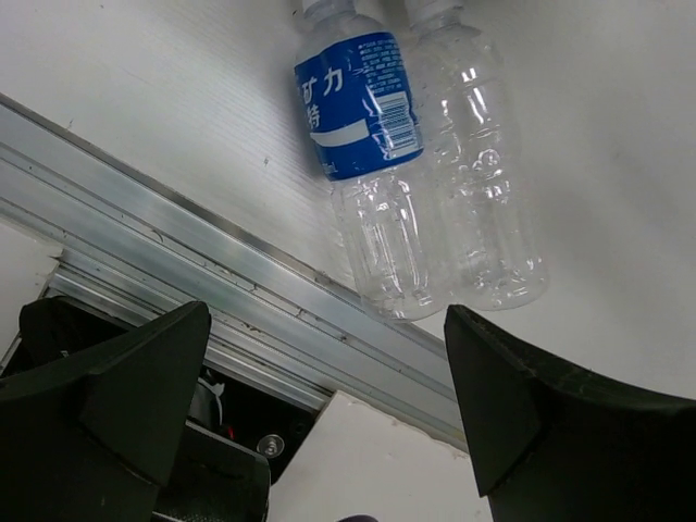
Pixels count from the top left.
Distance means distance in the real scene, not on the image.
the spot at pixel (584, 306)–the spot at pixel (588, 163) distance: 121 mm.
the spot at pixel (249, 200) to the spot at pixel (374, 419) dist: 194 mm.
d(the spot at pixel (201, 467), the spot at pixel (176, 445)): 65 mm.
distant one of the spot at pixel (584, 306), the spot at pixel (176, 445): The spot at pixel (584, 306).
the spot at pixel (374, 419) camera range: 336 mm.
